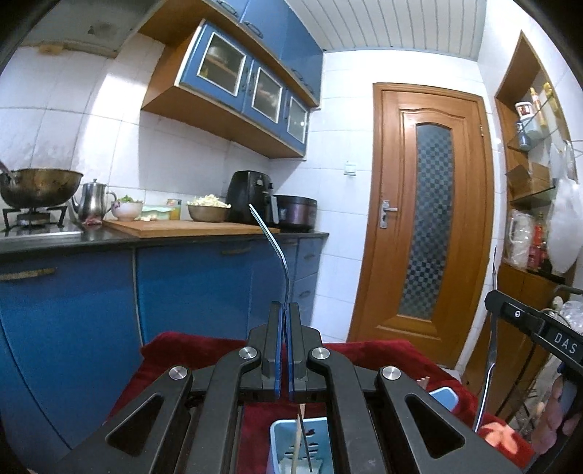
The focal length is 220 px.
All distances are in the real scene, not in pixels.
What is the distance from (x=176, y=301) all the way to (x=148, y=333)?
12.4 centimetres

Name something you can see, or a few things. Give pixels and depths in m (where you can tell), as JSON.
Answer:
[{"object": "wooden chopping board", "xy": [183, 227], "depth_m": 0.550}, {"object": "dark worktop", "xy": [164, 237], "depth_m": 0.482}, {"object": "brass-coloured wok", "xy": [39, 186]}, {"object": "black air fryer", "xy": [252, 197], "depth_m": 1.092}, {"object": "steel kettle", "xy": [93, 199]}, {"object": "chequered glass panel", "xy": [426, 226]}]

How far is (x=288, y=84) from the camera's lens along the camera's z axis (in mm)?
1148

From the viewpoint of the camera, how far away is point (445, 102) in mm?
1007

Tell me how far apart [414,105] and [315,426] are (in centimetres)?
173.2

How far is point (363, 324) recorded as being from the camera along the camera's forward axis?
4.670 feet

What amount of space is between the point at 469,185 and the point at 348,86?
1112 mm

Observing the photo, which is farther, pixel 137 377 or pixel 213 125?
pixel 213 125

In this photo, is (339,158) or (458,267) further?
(339,158)

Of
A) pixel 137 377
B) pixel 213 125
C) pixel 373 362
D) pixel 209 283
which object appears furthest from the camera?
pixel 213 125

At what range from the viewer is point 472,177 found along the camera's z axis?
1007 mm

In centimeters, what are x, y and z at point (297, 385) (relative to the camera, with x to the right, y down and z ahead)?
(0.3, 4.3, 6.3)

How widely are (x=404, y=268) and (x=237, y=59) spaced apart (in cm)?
150.9

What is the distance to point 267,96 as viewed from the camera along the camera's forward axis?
1.03 metres

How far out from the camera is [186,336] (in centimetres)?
41.2

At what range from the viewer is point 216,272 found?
0.69 meters

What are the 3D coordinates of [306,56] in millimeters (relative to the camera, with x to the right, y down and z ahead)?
(144, -1361, 1151)

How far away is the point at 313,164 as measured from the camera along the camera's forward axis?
1.52 meters
